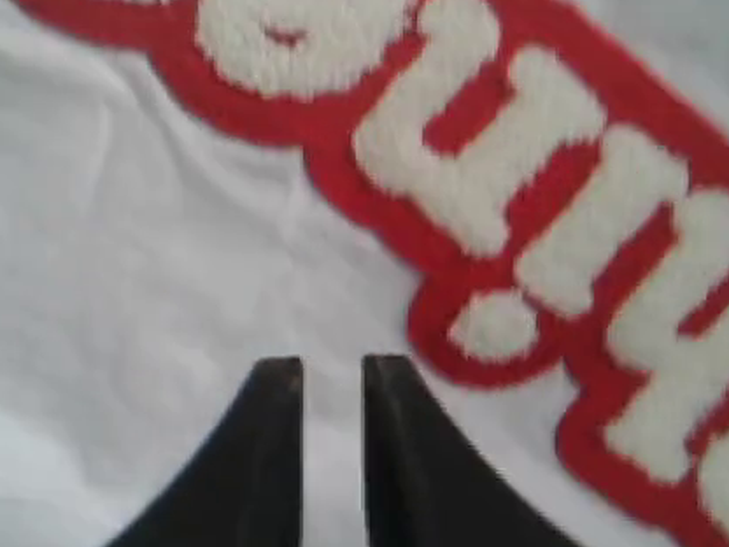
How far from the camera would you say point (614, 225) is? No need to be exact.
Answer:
around 21 centimeters
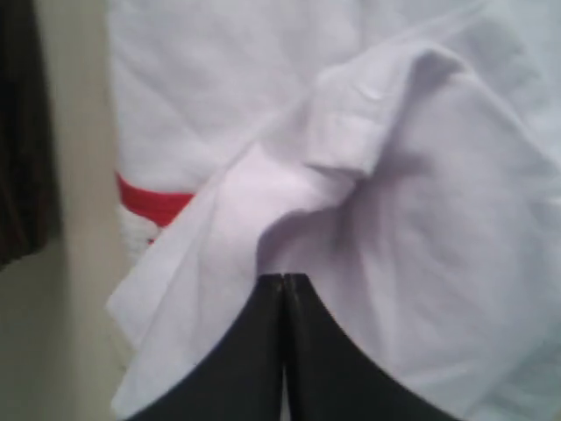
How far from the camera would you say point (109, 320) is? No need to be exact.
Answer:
around 28 centimeters
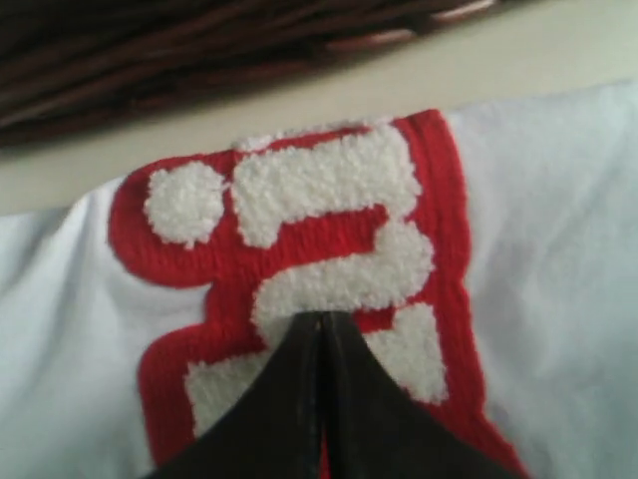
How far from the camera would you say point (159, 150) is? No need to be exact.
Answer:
around 15 centimeters
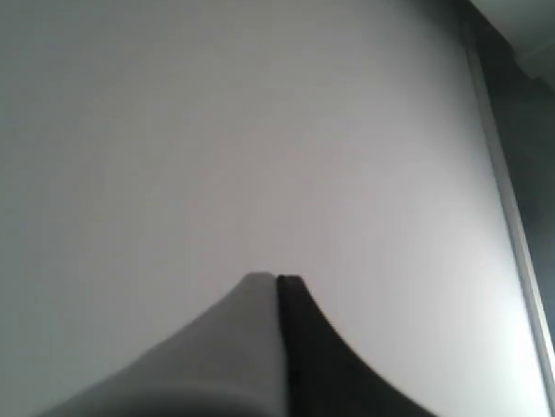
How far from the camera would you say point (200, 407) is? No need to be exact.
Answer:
around 6 centimeters
